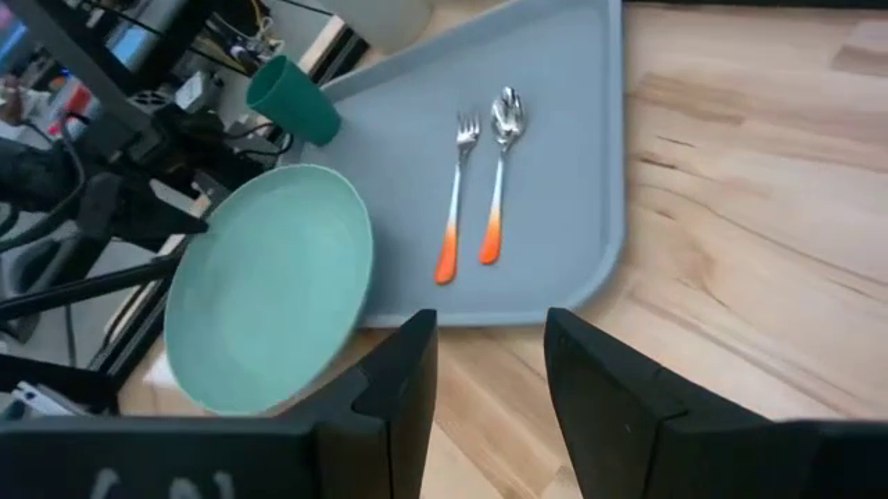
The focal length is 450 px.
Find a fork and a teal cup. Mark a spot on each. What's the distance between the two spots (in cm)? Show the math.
Fork: pixel (469, 122), depth ≈ 47.2 cm
Teal cup: pixel (285, 97), depth ≈ 55.9 cm
Difference in the image plane ≈ 23.2 cm
Depth difference = 55.9 - 47.2 = 8.7 cm
Total distance = sqrt(difference in the image plane^2 + depth difference^2) = sqrt(23.2^2 + 8.7^2) = 24.8 cm
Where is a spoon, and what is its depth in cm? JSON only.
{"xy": [507, 112], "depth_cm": 42.6}
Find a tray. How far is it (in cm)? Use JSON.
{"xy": [541, 46], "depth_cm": 46.2}
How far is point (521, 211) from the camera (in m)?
0.38
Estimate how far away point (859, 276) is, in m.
0.24
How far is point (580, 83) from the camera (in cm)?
40.9
